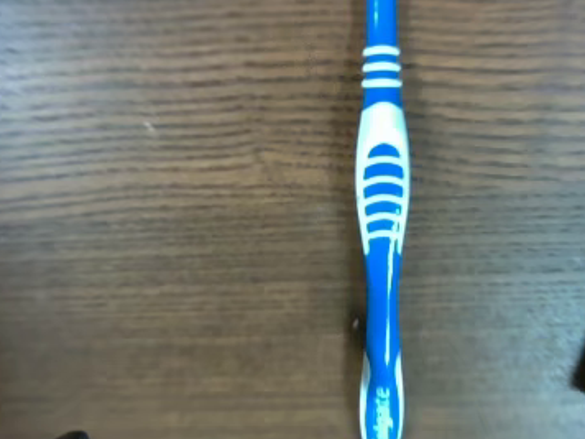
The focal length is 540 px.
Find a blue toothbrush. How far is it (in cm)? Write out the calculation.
Position in the image: (382, 148)
Edges: (359, 220), (405, 220)
Apparent span = 405 - 359 = 46 px
Actual span ~ 1.1 cm
Depth = focal length * actual span / apparent span = 540 * 1.1 / 46 = 12.9 cm
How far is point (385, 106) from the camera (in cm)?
12.2
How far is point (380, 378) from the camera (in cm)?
15.2
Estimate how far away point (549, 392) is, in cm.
17.4
